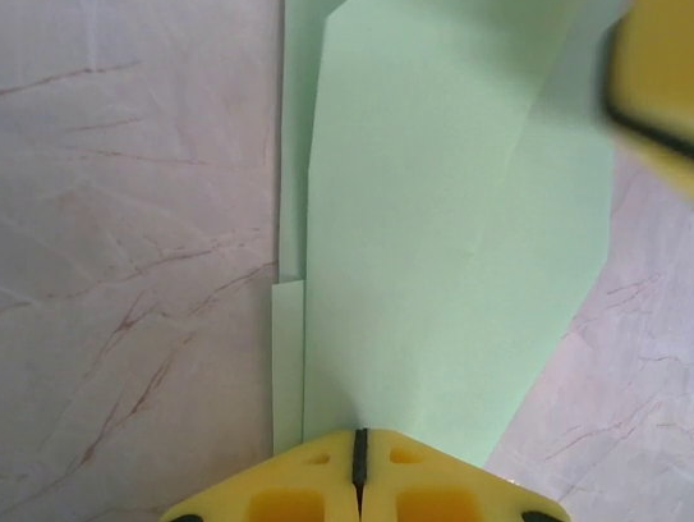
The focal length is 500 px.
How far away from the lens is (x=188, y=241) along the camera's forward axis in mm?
73

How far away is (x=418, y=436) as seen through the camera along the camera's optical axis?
4.05 inches

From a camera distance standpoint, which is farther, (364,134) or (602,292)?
(602,292)

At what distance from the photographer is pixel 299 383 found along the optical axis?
86 mm

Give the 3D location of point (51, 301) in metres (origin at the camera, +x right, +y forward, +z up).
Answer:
(-0.038, 0.064, -0.005)

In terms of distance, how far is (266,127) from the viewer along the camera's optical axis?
7.7 cm

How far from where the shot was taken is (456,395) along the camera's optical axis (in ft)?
0.353

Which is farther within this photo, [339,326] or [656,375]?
[656,375]

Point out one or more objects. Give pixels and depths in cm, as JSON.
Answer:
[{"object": "paper", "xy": [451, 218], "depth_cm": 9.9}]

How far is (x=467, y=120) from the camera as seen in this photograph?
0.323ft

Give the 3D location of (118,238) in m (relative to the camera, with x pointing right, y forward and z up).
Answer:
(-0.031, 0.067, 0.003)

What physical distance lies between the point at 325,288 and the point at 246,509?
3.6 cm

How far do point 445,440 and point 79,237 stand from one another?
82 mm

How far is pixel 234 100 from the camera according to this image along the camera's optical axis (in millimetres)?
74

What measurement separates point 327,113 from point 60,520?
0.071 metres

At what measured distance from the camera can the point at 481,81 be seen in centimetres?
9.9

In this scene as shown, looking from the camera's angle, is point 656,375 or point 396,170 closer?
point 396,170

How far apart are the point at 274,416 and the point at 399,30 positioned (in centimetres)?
7.0
